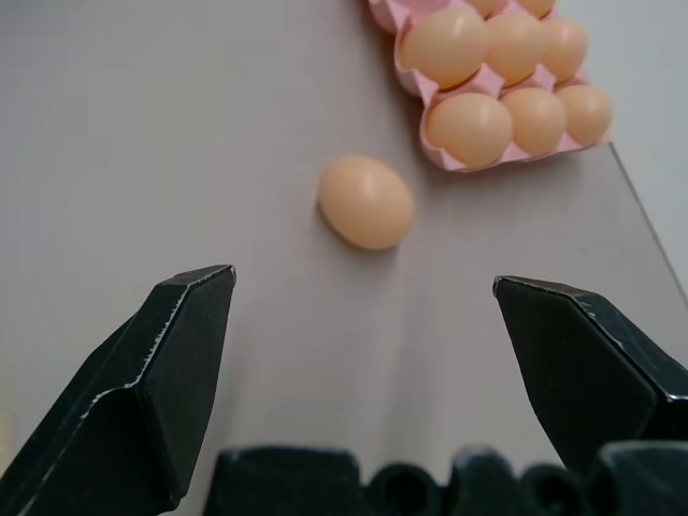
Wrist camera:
depth separation point <366, 235> to point <506, 69>	2 in
line length point <145, 418> to point <506, 69>	10 in
point <493, 129> → point <366, 235> length	4 in
